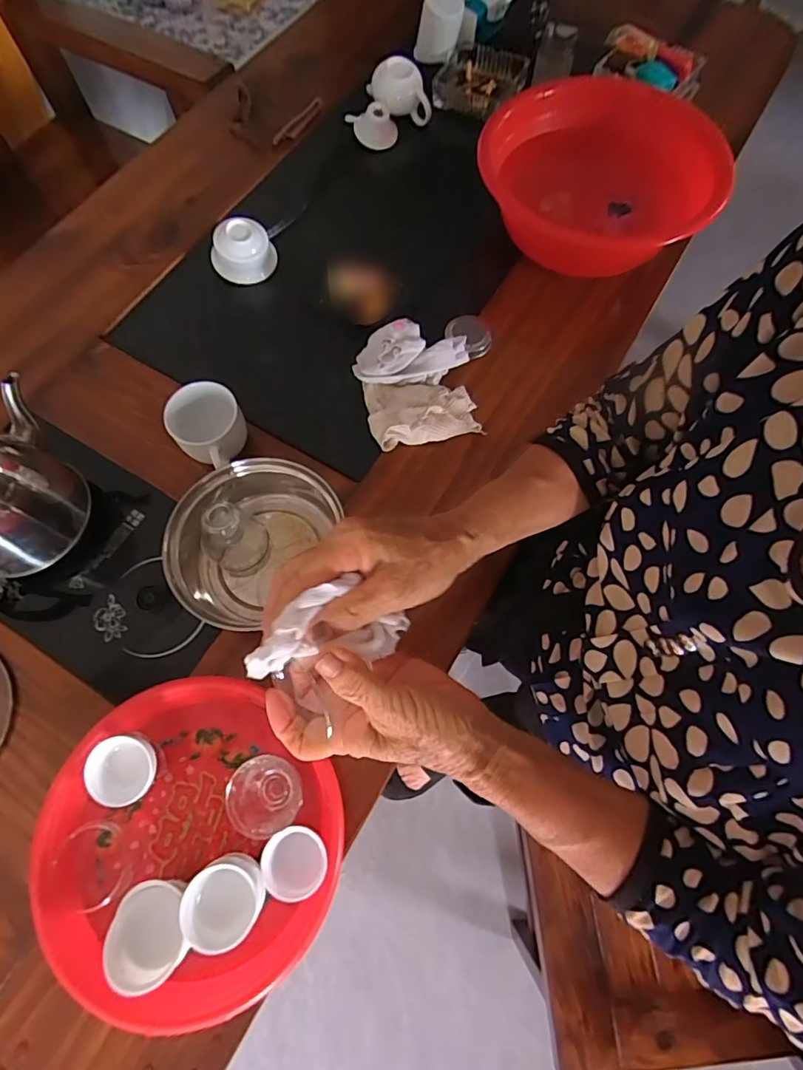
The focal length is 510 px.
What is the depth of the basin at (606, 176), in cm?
67.6
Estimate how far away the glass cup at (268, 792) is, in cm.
44.7
